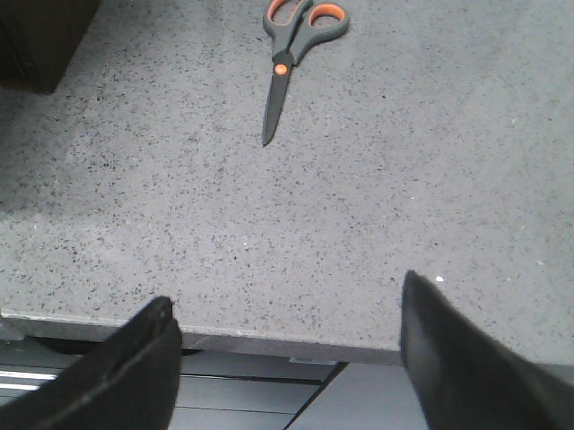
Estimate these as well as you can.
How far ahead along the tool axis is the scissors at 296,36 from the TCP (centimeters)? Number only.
33.5
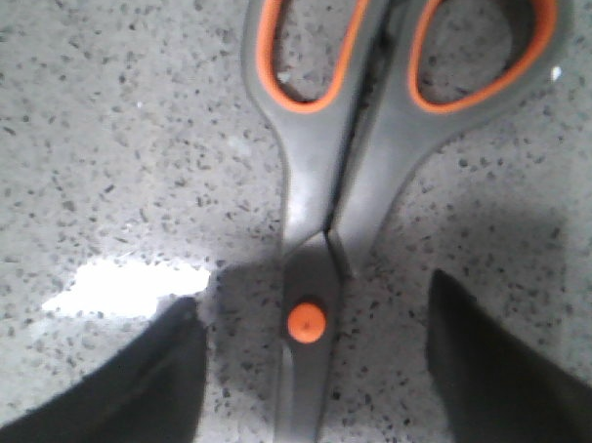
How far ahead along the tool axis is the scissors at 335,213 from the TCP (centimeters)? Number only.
2.0
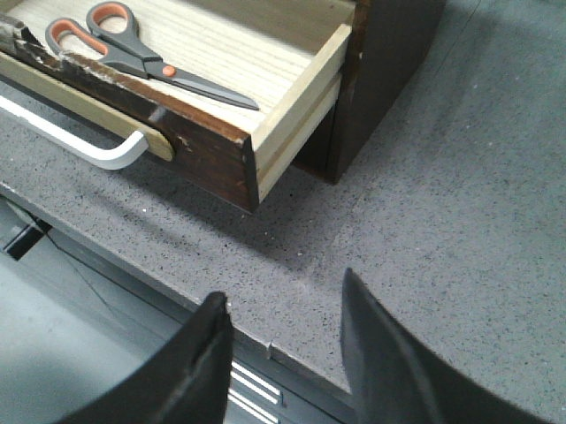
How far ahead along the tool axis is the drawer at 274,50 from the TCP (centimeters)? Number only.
29.8
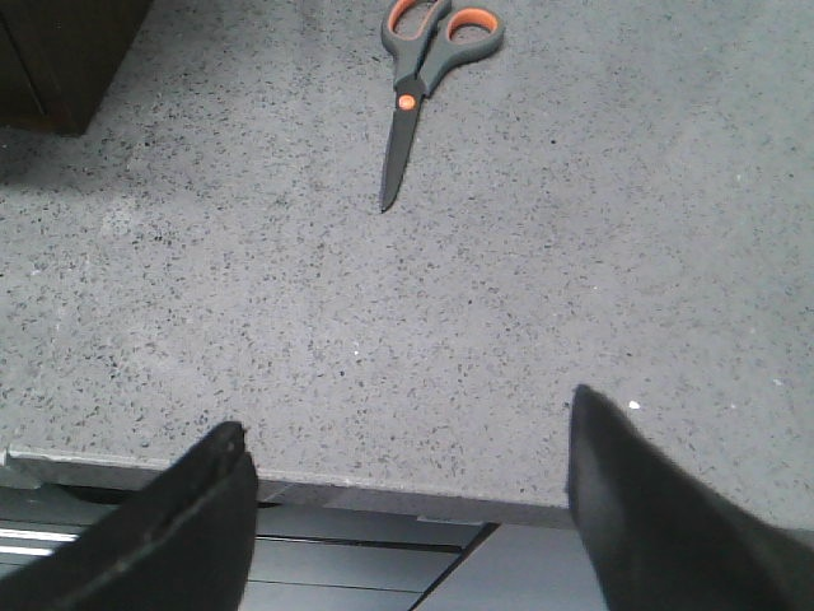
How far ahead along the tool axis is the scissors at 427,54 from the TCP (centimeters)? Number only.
33.6
